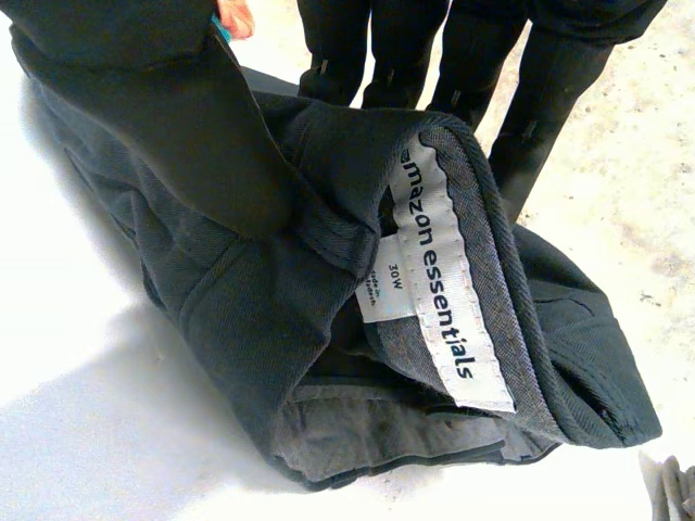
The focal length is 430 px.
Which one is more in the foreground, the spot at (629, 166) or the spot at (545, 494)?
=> spot at (545, 494)
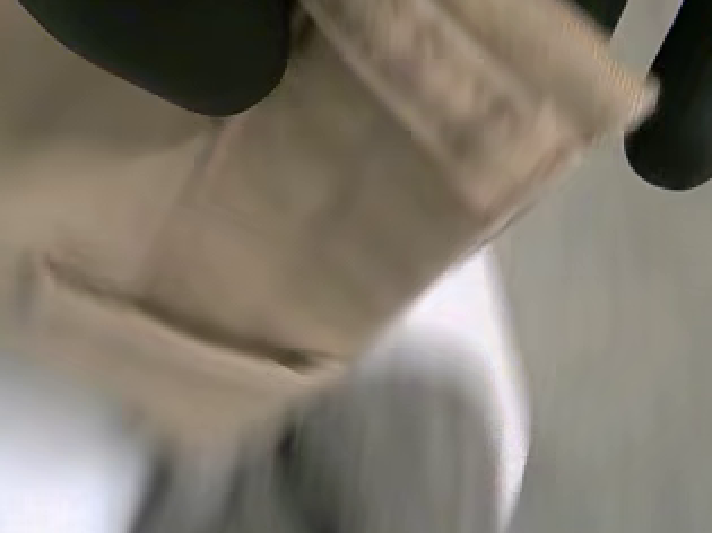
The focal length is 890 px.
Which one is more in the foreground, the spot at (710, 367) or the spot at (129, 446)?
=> spot at (129, 446)
